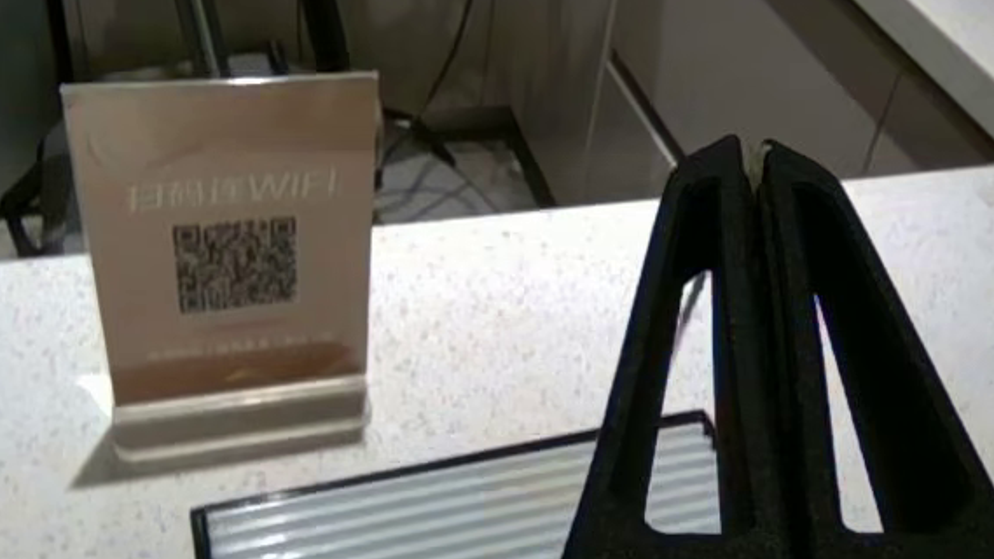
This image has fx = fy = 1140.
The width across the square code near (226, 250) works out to 44mm.
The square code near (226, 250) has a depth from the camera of 425mm.
